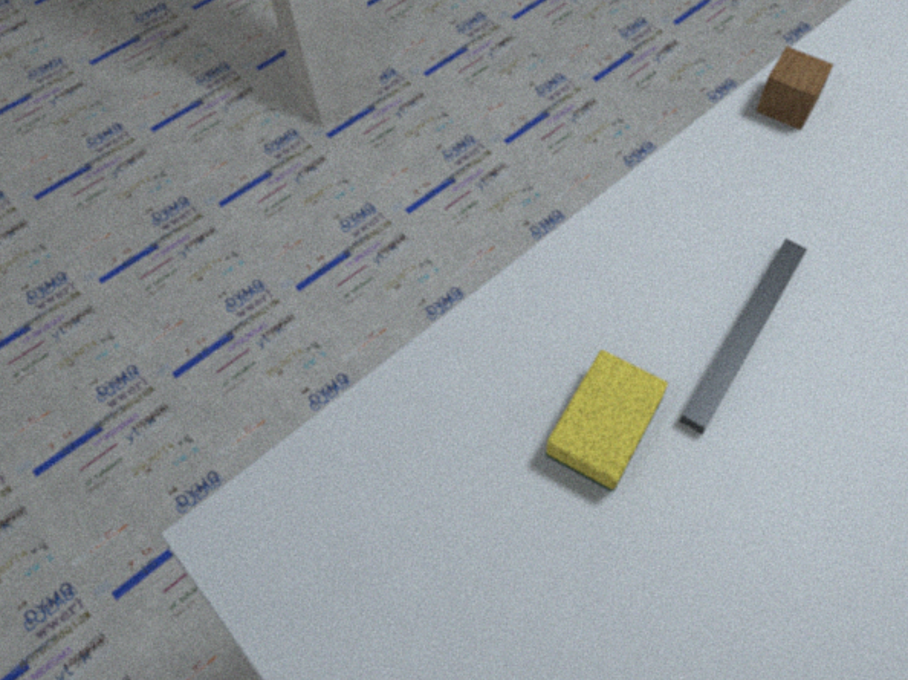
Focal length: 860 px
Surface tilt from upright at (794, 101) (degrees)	0
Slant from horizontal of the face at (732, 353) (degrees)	0
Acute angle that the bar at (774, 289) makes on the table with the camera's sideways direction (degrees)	55
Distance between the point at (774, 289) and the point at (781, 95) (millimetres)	230
